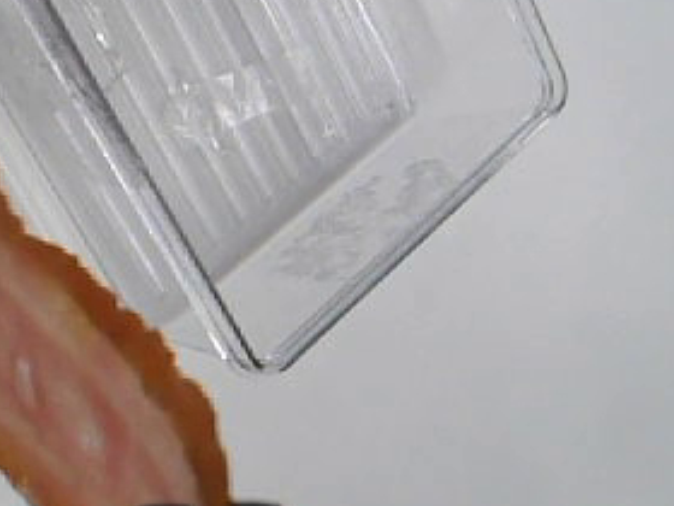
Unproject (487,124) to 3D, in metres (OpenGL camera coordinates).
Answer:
(0.042, 0.036, -0.343)

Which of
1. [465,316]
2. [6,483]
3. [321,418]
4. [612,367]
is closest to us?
[6,483]

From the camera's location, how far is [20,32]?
28.0cm

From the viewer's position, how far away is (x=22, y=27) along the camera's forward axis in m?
0.280

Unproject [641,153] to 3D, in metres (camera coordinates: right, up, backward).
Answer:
(0.109, 0.036, -0.451)

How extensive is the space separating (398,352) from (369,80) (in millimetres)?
83

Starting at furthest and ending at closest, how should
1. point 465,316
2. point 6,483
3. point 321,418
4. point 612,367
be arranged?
point 612,367
point 465,316
point 321,418
point 6,483

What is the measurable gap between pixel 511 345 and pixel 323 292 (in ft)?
0.423

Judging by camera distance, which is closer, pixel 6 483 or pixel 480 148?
pixel 6 483

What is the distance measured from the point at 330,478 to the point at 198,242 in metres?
0.085

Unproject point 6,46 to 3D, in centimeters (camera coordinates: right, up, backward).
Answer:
(-7.9, 4.9, -27.7)

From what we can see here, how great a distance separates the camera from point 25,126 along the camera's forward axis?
0.282 metres

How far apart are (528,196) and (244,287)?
0.439 ft

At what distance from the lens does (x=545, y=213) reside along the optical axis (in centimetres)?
41.5

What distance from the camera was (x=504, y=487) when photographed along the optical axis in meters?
0.400

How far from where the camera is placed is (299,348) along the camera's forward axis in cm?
27.3

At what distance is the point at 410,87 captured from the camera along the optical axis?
37.0cm

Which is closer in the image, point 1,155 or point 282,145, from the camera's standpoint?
point 1,155

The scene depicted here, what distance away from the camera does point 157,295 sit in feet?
1.008

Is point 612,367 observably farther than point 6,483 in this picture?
Yes

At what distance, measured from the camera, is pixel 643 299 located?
0.451 meters

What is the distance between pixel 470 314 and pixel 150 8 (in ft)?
0.488

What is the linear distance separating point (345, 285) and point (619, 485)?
0.195 m
